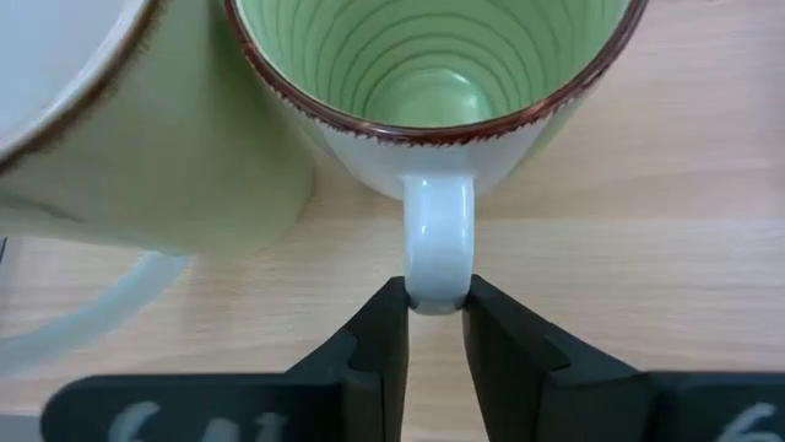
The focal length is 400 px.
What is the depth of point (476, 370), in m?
0.091
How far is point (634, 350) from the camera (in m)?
0.148
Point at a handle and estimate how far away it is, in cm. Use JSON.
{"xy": [437, 194], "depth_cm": 8.2}
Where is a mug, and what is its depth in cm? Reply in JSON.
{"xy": [437, 85], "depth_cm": 15.1}
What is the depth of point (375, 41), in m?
0.128
